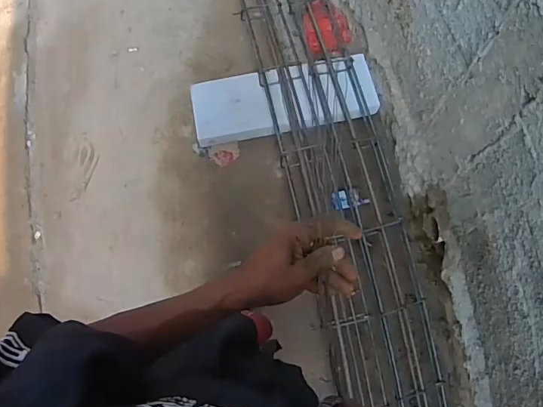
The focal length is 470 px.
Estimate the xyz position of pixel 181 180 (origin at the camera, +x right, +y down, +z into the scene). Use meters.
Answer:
(-0.290, -0.073, 1.492)

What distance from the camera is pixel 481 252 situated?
112.1 centimetres

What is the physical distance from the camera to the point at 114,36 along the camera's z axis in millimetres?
1608

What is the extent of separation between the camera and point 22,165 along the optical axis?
147.0cm

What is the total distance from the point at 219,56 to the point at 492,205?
1043mm

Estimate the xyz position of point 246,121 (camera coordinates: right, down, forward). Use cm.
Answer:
(-8.1, -26.0, 147.1)

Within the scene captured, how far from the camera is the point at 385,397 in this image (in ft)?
4.058

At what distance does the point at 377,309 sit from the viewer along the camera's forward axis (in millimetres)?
1295

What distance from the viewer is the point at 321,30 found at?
1.535m

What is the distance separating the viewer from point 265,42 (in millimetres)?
1514

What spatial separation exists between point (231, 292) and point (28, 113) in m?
1.427

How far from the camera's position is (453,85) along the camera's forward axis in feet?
3.470

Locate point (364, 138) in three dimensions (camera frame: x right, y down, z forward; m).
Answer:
(0.294, -0.197, 1.439)

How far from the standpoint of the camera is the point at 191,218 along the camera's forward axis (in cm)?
145.7
